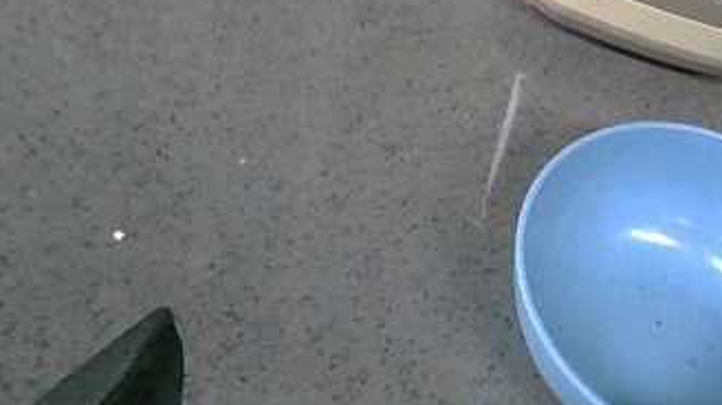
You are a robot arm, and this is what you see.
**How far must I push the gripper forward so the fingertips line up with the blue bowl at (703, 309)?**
7.8 inches more.

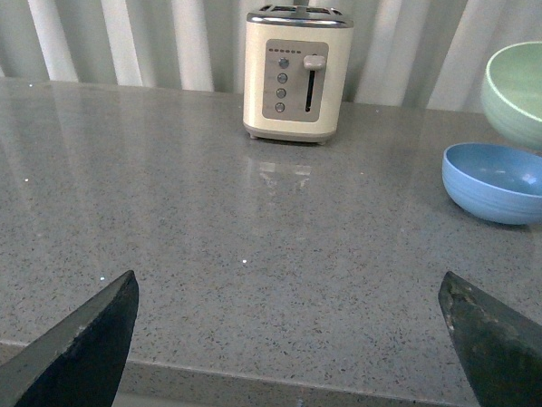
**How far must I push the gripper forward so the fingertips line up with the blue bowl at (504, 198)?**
9.2 inches more.

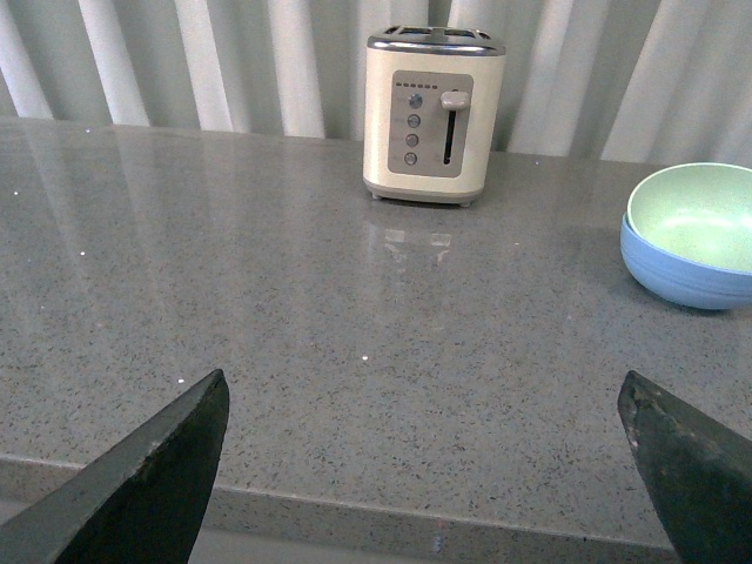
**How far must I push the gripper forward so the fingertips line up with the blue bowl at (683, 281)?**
9.6 inches more.

